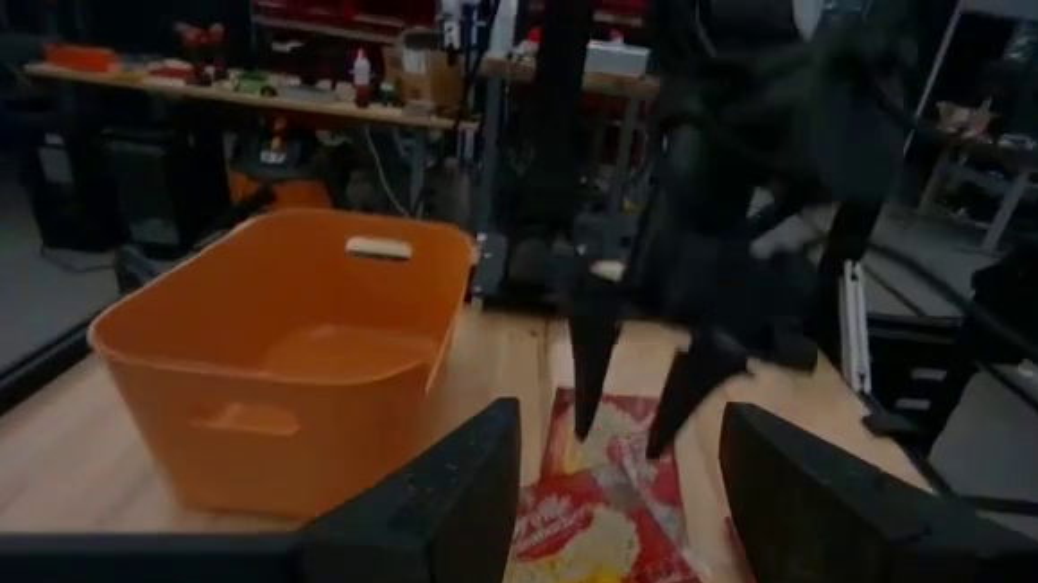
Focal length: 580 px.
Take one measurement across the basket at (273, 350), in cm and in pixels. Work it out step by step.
Real span ≈ 27.1 cm
Edge pixels: (148, 446), (470, 260)
Span in pixels = √((470 - 148)² + (446 - 260)²) = 372 px
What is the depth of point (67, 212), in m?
2.40
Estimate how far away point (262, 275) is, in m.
0.46
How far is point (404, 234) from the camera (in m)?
0.52
